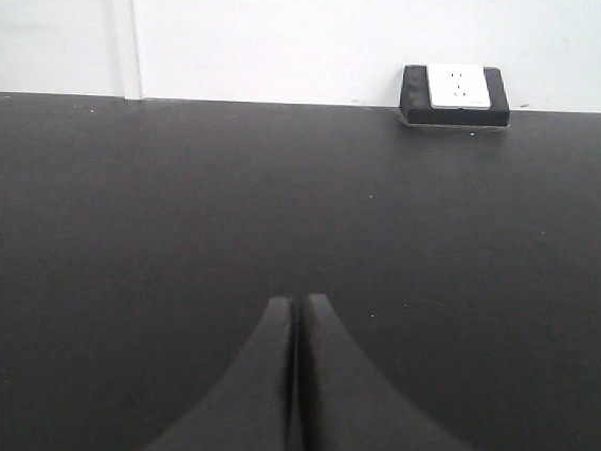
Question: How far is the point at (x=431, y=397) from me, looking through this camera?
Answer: Roughly 31.0 cm

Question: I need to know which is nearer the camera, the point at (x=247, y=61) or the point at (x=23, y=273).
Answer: The point at (x=23, y=273)

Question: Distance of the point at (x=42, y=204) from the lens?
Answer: Roughly 49.9 cm

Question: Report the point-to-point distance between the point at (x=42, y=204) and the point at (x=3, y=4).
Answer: Roughly 45.6 cm

